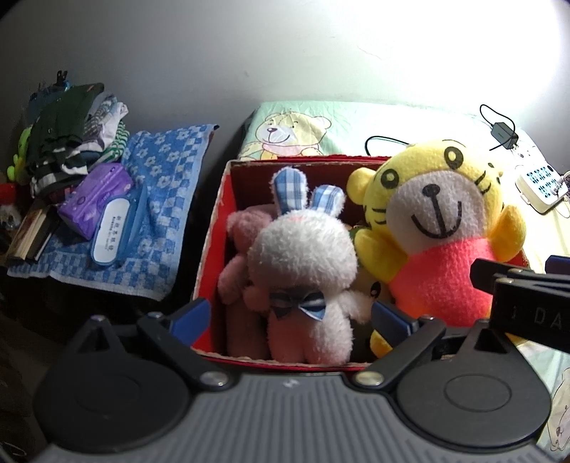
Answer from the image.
Let me check the distance from the purple pack at (x=96, y=196) to the blue towel at (x=164, y=192). (Unit: mm) No need to be exact.
Answer: 140 millimetres
Compute the norm of the vector from the spot at pixel (x=413, y=241) to the white bunny at (x=303, y=263). (Unit: mm) No need to be exact.
Answer: 78 millimetres
The red cardboard box at (x=210, y=249) is how far from the camera? (Unit: mm) No need to be exact.
Answer: 204 millimetres
Measure how far the red cardboard box at (x=210, y=249) and the pink plush at (x=246, y=232) are from each other. (Unit: mm) No need to be exact.
Answer: 38 millimetres
What's the distance to the yellow tiger at (x=442, y=228) from the camera position? (Unit: mm) No need to be exact.
Answer: 156 millimetres
Find the distance between the white case at (x=114, y=232) and the yellow tiger at (x=442, y=228). (Unit: mm) No need to be exact.
Answer: 483 millimetres
Find the real distance, not the image one, between the spot at pixel (x=487, y=199) and the spot at pixel (x=427, y=183). (Unit: mm) No need to be exact.
Answer: 48 millimetres
